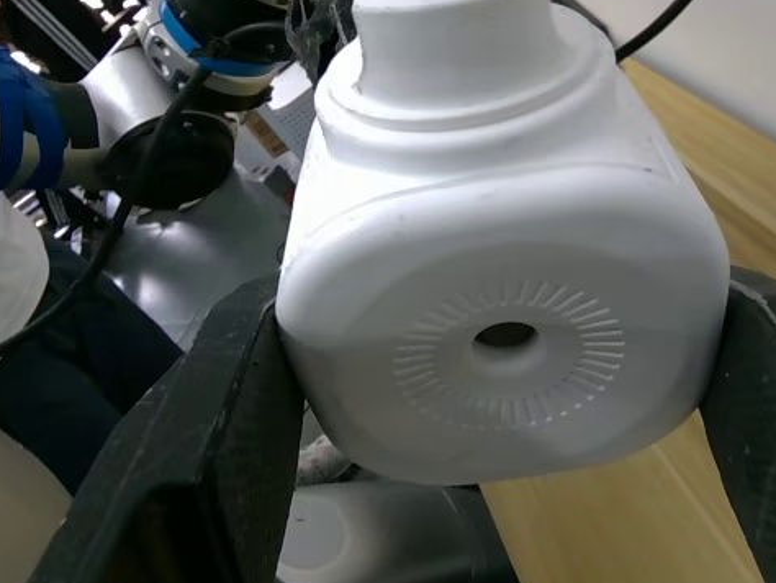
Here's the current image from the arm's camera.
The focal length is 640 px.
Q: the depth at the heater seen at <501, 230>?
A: Approx. 0.069 metres.
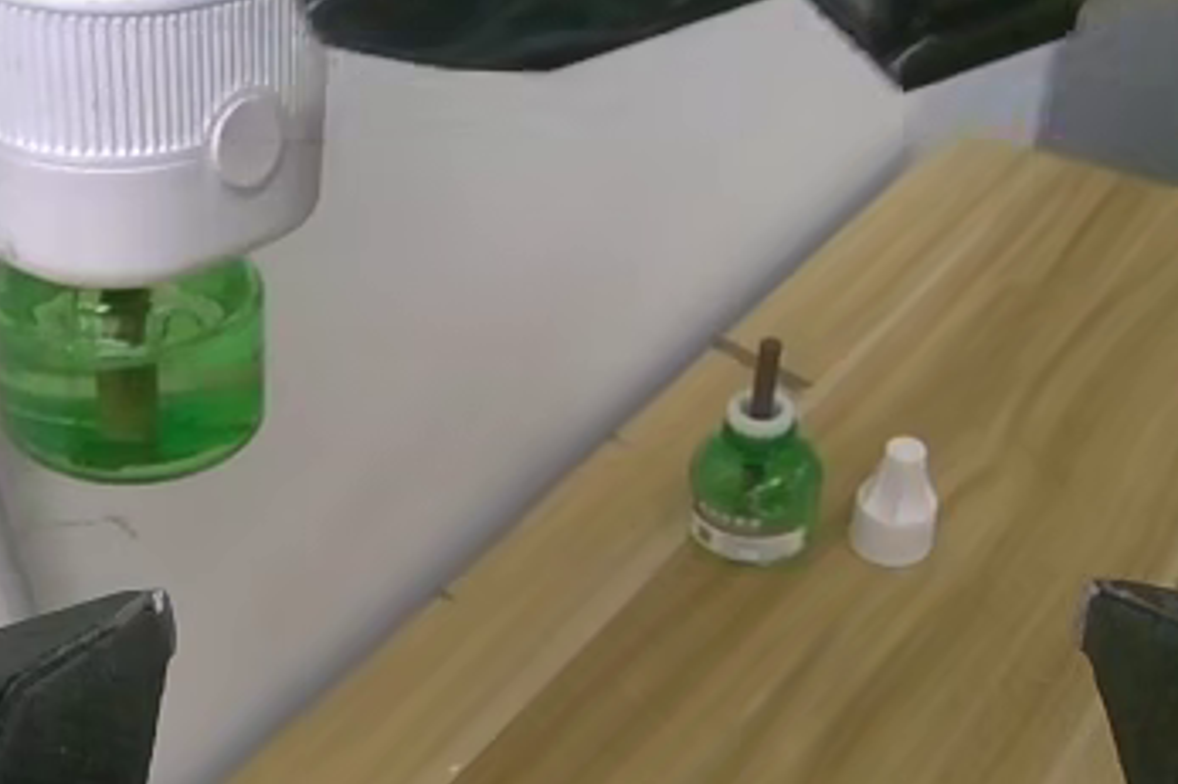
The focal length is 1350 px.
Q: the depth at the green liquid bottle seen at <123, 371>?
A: Approx. 0.200 metres.
